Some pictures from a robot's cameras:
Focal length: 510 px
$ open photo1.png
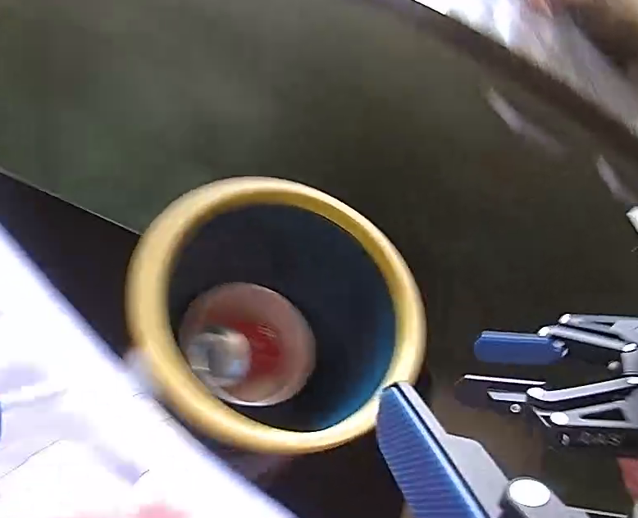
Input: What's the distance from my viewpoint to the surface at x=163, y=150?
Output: It's roughly 80.6 centimetres from the lens.
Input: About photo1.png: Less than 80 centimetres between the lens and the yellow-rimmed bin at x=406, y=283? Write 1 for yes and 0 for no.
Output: 1
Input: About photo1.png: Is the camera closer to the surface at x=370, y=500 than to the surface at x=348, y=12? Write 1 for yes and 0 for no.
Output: 0
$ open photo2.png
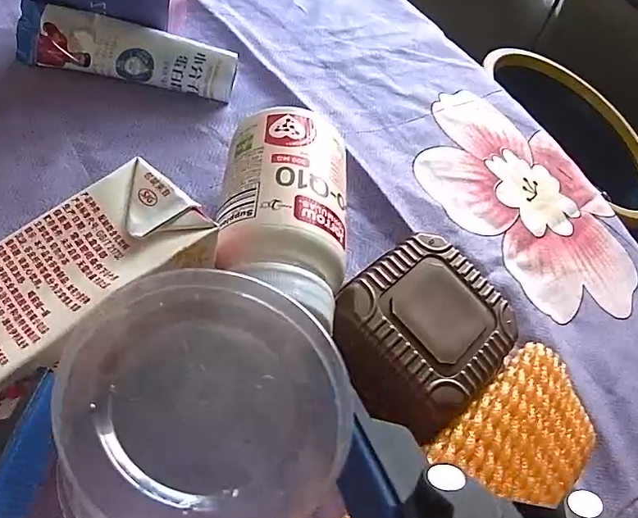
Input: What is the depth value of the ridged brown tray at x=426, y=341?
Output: 16.3 centimetres from the camera.
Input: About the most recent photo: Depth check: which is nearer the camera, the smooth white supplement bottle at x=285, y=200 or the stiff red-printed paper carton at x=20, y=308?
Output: The stiff red-printed paper carton is closer.
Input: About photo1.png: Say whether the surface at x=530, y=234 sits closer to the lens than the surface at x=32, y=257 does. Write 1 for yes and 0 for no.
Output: 1
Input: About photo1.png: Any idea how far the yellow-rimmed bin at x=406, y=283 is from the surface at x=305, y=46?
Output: Around 33.3 centimetres.
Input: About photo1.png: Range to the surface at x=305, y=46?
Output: Depth: 59.1 centimetres.
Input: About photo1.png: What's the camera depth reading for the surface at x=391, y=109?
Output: 63.4 centimetres from the camera.
